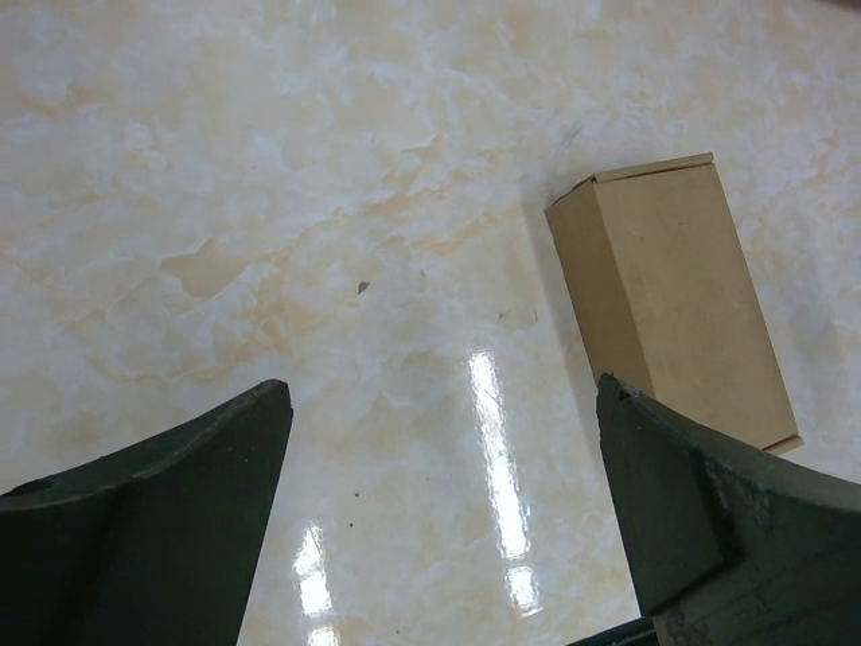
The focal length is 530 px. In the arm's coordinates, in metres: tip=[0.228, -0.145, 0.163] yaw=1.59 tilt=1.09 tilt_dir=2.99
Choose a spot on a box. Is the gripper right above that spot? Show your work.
Box: pixel (655, 272)
Going straight down, the gripper lands at: (361, 409)
Offset right in the image ≈ 0.155 m
Offset up in the image ≈ 0.075 m
Image right, in the arm's axes = (cos(yaw), sin(yaw)) = (cos(1.59), sin(1.59)) = (-0.019, 1.000)
Image up, in the arm's axes = (-sin(yaw), cos(yaw)) = (-1.000, -0.019)
Move = offset right * image right + offset up * image up = 0.155 * (-0.019, 1.000) + 0.075 * (-1.000, -0.019) = (-0.078, 0.154) m
New position = tip + move = (0.228, -0.145) + (-0.078, 0.154) = (0.150, 0.009) m
Length of the move = sqrt((-0.078)^2 + 0.154^2) = 0.173 m
Lined up (within 0.02 m)? 0.173 >= 0.02, so no
